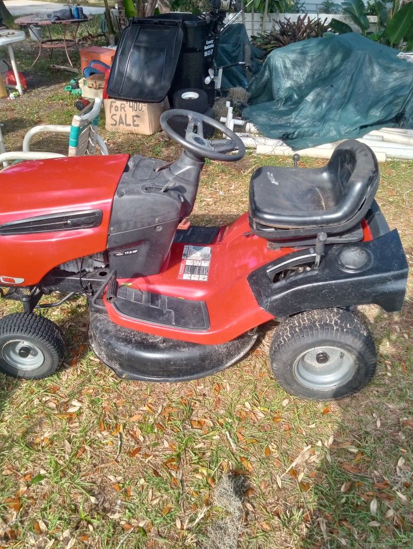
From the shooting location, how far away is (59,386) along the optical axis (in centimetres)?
252

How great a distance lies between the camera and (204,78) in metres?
5.83

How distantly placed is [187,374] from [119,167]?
1.16 m

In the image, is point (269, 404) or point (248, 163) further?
point (248, 163)

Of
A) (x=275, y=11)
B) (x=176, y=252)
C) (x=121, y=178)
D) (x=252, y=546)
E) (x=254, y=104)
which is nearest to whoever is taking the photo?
(x=252, y=546)

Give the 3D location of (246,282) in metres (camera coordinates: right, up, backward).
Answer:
(0.21, -0.04, -2.29)

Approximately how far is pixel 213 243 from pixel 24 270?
44.8 inches

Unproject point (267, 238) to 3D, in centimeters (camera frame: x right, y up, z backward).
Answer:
(31, 18, -221)

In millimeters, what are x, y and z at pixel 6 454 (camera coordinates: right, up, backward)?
(-1013, -911, -2166)

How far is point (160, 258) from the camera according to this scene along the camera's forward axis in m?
2.35

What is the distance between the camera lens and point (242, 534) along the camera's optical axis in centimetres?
189

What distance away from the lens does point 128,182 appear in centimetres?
216

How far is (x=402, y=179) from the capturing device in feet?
16.2

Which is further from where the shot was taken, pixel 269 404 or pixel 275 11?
pixel 275 11

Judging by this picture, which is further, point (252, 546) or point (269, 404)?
point (269, 404)

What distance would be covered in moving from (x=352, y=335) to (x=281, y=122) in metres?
4.38

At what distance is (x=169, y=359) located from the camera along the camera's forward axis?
7.39 ft

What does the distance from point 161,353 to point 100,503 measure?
29.4 inches

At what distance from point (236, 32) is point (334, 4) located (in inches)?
206

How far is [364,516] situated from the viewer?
1979 mm

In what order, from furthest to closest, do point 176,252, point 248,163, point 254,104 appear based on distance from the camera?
point 254,104 > point 248,163 > point 176,252

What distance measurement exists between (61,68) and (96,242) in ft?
26.4

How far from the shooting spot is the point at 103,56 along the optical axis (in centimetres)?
725
